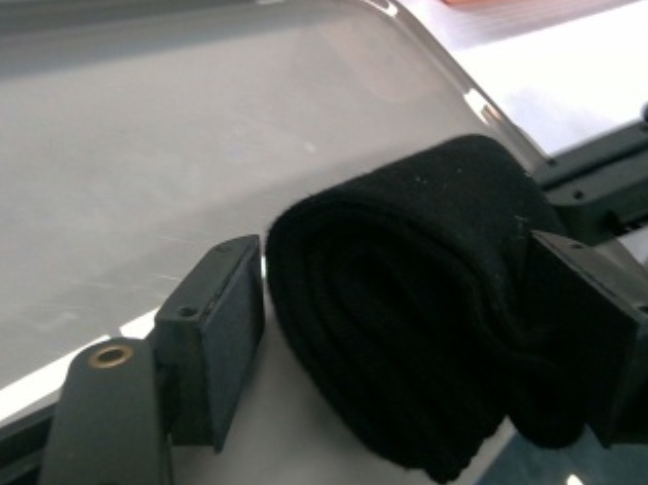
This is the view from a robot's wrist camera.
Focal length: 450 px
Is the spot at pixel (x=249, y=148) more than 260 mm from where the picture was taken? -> No.
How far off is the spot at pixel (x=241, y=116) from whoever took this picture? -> 142 mm.
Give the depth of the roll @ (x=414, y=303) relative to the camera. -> 79 mm.
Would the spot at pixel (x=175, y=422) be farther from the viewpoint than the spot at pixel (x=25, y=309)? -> No.
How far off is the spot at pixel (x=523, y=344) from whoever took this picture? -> 78 mm.
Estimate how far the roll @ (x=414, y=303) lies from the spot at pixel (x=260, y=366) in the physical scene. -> 45 mm.
